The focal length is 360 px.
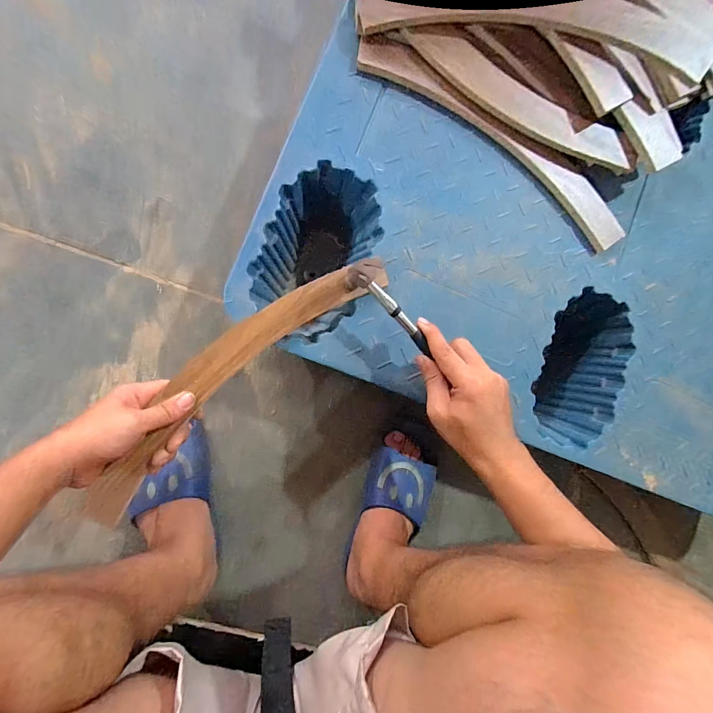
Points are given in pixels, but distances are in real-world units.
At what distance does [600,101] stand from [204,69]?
1.920 feet

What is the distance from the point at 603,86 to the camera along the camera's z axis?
468 mm

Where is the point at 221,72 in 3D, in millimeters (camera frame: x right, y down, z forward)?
(-218, -458, 585)

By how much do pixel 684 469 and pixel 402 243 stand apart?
558 millimetres

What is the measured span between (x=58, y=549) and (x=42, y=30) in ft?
2.531

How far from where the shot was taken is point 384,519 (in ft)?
1.733

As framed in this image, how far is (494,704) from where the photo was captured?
0.181 meters

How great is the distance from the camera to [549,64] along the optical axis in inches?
18.58

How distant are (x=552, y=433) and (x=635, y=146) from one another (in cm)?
41.6

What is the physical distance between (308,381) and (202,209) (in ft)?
1.037

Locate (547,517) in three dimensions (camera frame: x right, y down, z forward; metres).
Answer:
(0.185, 0.156, 0.351)

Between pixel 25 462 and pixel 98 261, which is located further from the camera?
pixel 98 261

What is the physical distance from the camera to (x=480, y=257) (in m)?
0.503

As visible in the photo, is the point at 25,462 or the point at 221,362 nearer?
the point at 25,462

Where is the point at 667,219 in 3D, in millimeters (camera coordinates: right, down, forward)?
(475, -209, 553)

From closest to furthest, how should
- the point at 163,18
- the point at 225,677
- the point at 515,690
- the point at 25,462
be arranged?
the point at 515,690
the point at 25,462
the point at 225,677
the point at 163,18

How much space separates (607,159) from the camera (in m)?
0.489

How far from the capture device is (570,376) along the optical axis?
60.0 cm

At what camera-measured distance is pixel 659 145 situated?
0.487 m

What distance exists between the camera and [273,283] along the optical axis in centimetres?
52.5

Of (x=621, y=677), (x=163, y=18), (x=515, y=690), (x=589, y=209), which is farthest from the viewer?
(x=163, y=18)

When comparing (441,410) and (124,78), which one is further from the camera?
(124,78)

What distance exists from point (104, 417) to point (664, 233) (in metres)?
0.785
